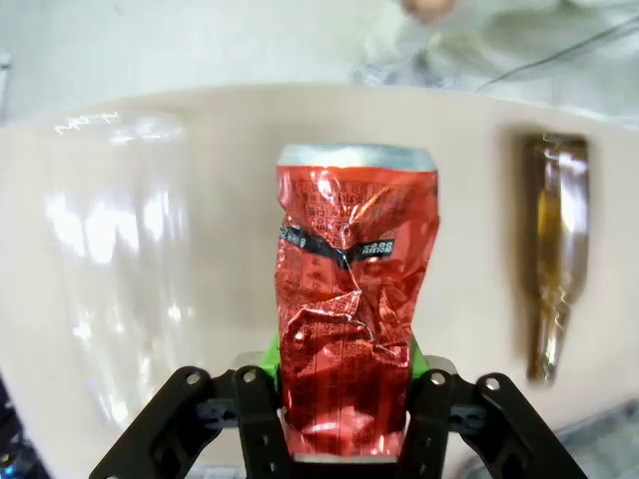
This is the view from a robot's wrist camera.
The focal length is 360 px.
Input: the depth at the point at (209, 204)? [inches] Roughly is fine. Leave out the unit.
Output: 9
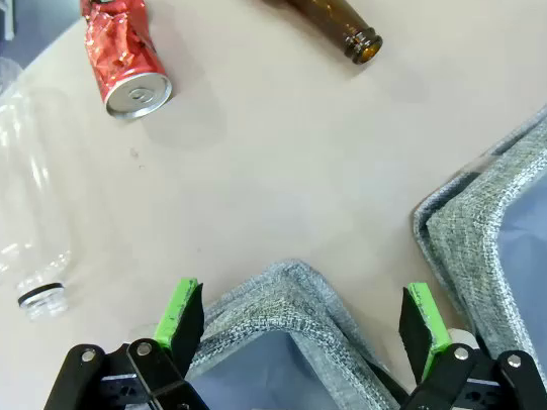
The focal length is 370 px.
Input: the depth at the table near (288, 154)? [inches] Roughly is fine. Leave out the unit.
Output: 10
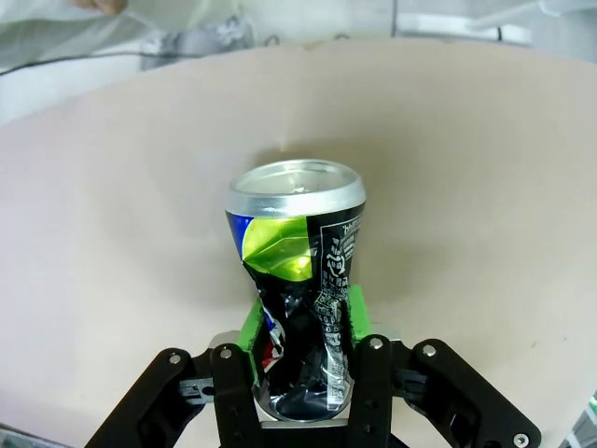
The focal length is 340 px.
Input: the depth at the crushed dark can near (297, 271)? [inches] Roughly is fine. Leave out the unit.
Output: 4
